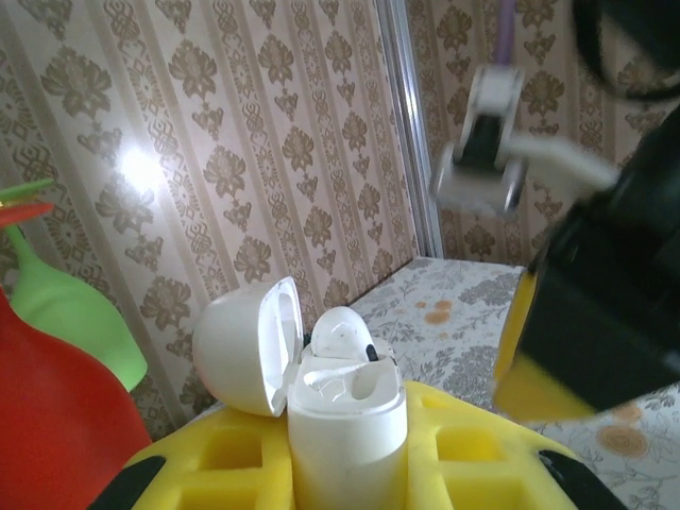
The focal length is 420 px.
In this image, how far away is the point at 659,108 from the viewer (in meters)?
0.584

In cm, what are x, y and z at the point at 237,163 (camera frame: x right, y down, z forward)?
(-15.4, -13.4, 59.8)

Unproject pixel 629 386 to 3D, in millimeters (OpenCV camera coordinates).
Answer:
(103, 47, 147)

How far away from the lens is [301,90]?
26.33 inches

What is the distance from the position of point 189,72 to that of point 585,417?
0.566 m

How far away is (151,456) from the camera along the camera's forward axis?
62mm

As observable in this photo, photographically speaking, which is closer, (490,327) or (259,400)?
(259,400)

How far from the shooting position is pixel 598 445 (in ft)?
1.258

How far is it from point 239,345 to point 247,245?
1.867ft

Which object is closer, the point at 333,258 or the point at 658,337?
the point at 658,337

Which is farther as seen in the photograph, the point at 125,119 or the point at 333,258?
the point at 333,258

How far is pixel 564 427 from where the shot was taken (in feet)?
1.346

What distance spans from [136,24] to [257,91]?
17.5 centimetres

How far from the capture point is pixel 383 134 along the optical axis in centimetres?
82.2

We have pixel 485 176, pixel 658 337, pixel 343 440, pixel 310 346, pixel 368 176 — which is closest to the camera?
pixel 343 440

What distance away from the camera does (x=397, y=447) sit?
0.063 metres

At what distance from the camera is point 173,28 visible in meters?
0.517

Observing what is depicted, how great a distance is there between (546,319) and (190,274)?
494 mm

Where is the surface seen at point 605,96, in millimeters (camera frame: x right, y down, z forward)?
(396, -242, 621)

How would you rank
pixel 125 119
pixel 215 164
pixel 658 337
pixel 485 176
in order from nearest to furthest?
pixel 658 337 < pixel 485 176 < pixel 125 119 < pixel 215 164

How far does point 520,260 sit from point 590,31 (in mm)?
710

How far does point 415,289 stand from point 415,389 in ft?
2.285

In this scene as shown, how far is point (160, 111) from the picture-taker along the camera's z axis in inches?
20.24
